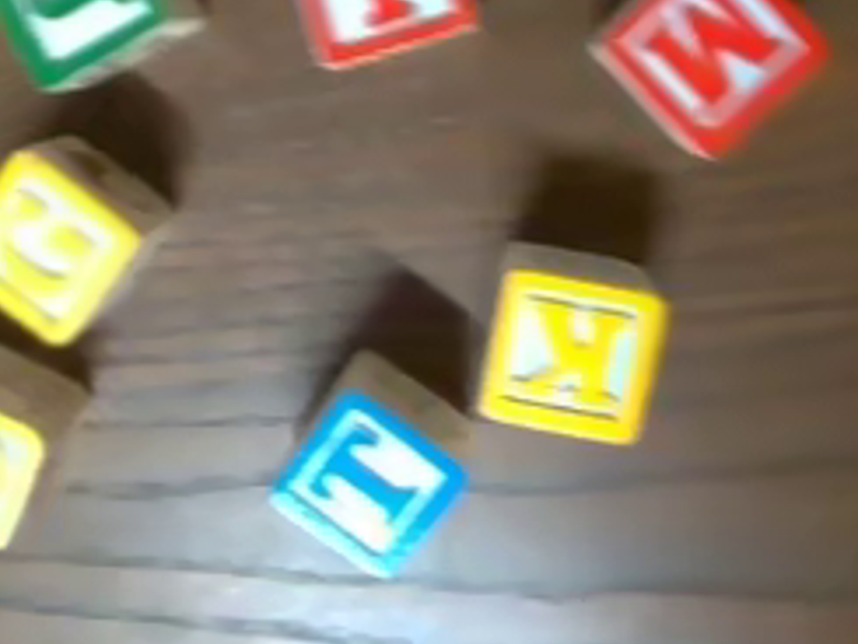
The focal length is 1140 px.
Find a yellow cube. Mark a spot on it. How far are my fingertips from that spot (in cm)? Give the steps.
Where the fingertips would meet: at (343, 631), depth ~ 9.5 cm
Yellow cube: at (579, 330), depth ~ 21.7 cm
Forward = object depth - fingertip depth = 21.7 - 9.5 = 12.2 cm
Right of the fingertips ~ 4.5 cm
Down from the fingertips ~ -1.3 cm
Distance = sqrt(forward**2 + right**2 + down**2) = sqrt(12.2**2 + 4.5**2 + (-1.3)**2) = 13.1 cm
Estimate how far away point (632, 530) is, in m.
0.25
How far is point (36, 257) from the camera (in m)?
0.23
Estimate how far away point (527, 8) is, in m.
0.24
